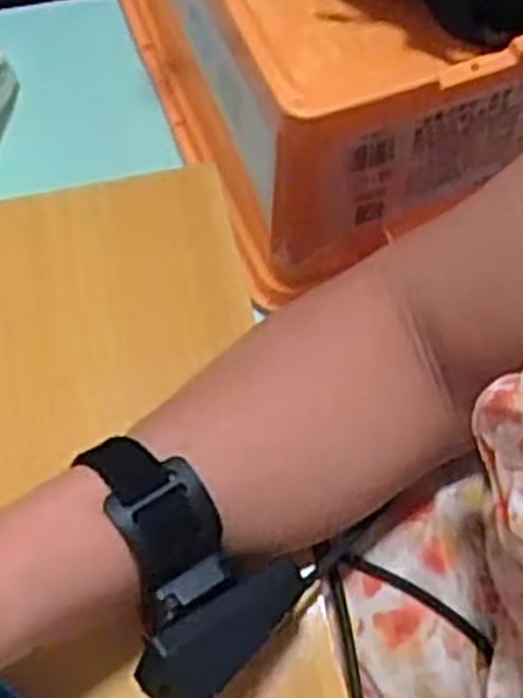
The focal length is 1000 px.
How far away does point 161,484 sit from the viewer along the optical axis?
1.180ft

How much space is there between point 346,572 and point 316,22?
13.75 inches

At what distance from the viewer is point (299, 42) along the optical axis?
2.001 feet

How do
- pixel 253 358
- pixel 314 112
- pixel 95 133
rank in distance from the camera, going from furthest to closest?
pixel 95 133, pixel 314 112, pixel 253 358

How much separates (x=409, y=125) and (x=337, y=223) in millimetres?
86

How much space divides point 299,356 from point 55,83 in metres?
0.500

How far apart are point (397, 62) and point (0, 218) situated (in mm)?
254

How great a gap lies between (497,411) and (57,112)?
1.858 feet

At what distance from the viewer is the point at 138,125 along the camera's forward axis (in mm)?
854

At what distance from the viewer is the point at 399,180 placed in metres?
0.633

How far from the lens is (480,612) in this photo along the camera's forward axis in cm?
44.4

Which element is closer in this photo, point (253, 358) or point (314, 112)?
point (253, 358)

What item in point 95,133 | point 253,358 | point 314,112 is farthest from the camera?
point 95,133

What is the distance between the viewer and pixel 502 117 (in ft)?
2.036

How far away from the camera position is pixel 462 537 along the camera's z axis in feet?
1.481

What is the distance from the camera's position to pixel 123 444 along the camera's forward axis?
37.7cm

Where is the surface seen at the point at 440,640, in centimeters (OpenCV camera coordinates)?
(8.0, 13.1, 44.3)

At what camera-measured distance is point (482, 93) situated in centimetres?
59.6

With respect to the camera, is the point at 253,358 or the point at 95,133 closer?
the point at 253,358

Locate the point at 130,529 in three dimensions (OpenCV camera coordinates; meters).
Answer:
(-0.047, 0.064, 0.352)

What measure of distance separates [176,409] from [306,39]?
317mm

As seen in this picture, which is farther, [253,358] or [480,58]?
[480,58]

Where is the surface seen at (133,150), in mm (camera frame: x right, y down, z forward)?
(-109, -168, 853)
